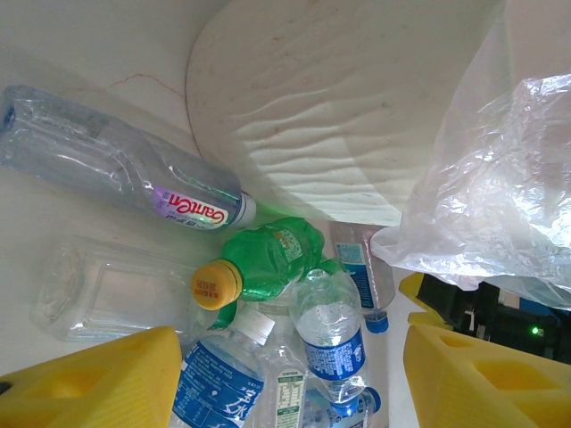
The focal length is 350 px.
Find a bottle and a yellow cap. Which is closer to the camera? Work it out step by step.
Bottle: pixel (58, 140), depth ≈ 19.9 cm
Yellow cap: pixel (217, 281), depth ≈ 22.8 cm
Compare the depths: 19.9 < 22.8
Closer: bottle
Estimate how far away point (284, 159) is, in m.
0.245
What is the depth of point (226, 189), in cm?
27.7
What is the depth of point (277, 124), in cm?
23.2
